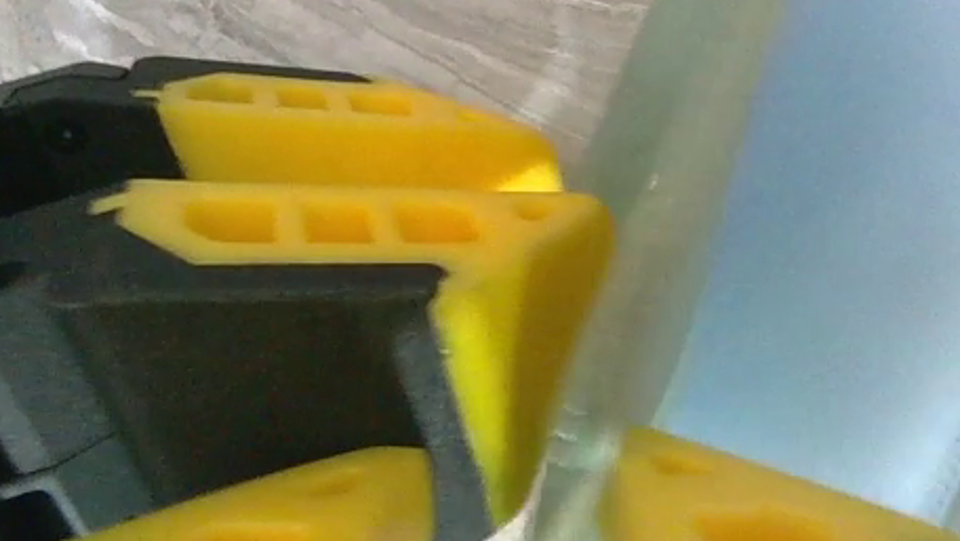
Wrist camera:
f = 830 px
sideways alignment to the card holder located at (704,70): right 3.5 cm
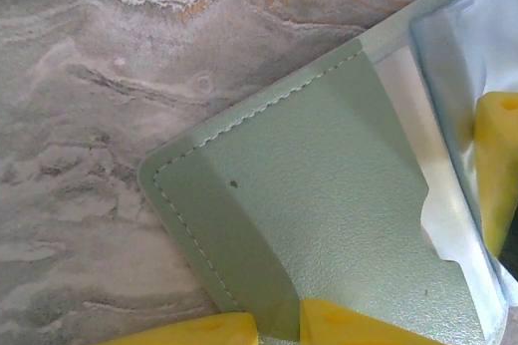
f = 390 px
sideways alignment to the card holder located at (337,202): right 1.6 cm
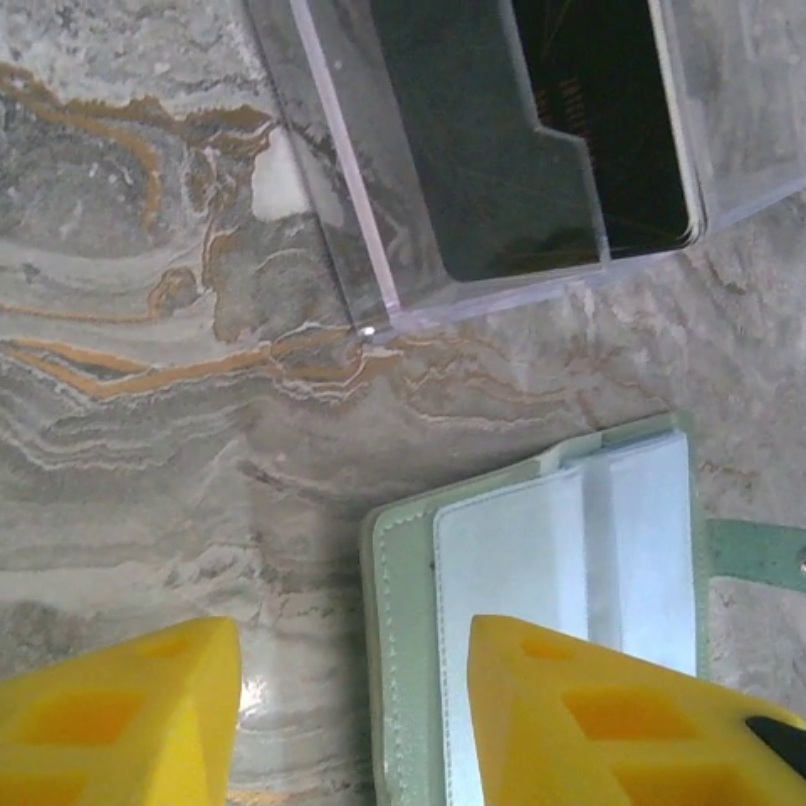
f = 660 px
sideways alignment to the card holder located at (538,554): right 4.3 cm
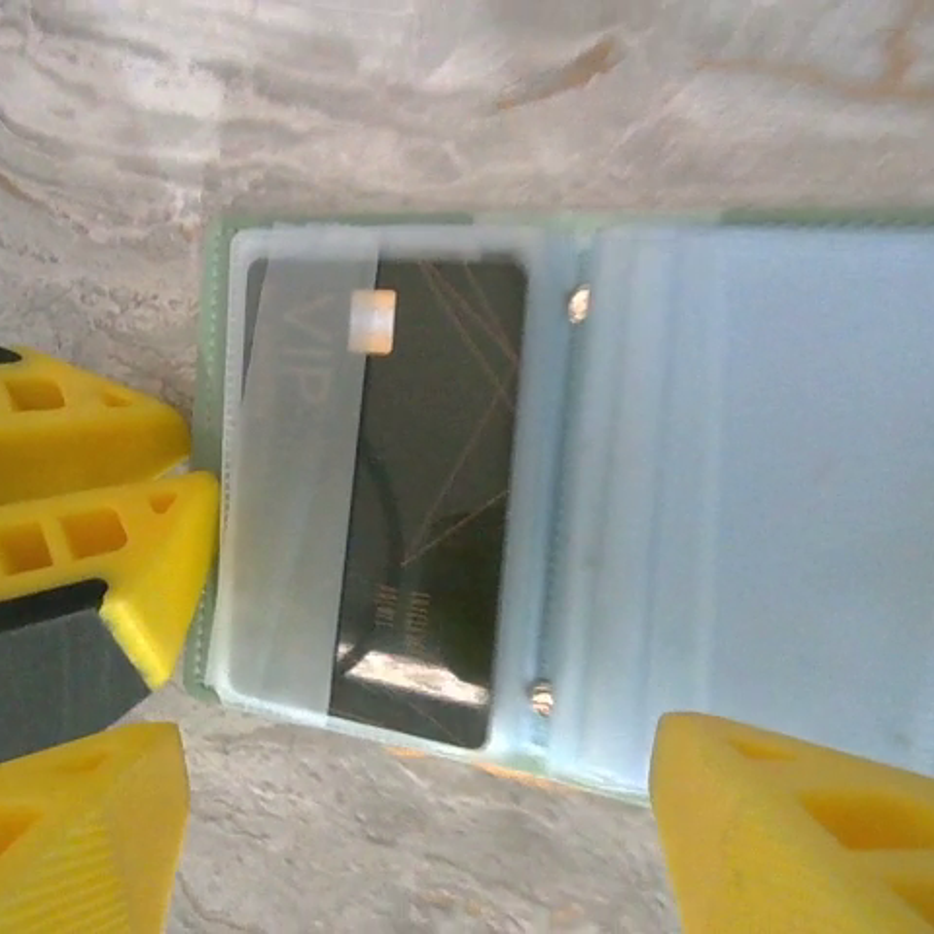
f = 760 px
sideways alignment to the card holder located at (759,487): right 5.6 cm
